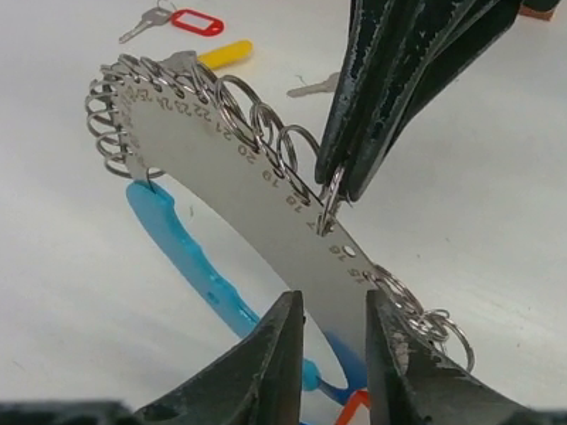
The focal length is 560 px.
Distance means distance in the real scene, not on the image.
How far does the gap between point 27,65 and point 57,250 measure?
18.8 centimetres

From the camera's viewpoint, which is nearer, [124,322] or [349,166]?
[349,166]

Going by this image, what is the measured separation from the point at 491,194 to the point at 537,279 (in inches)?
2.46

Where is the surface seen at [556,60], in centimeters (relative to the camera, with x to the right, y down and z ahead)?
(20.5, -11.5, 39.9)

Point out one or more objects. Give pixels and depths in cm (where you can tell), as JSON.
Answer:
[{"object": "blue sleeve", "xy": [184, 247]}, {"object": "yellow tag", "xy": [227, 53], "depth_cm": 42.1}]

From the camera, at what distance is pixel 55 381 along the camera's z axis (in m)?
0.276

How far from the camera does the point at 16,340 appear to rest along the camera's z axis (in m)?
0.293

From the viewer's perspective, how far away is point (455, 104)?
1.236 ft

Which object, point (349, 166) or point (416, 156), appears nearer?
point (349, 166)

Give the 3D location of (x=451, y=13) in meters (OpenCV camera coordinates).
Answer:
(0.036, -0.042, 0.116)

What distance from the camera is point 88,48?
1.481 ft

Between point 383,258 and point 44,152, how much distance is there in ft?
0.767

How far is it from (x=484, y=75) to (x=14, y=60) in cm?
35.6

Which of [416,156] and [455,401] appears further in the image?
[416,156]

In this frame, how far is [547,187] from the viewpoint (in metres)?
0.323

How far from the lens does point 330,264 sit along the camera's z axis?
157 mm

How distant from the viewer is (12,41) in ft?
1.531

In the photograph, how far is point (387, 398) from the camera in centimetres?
8.1
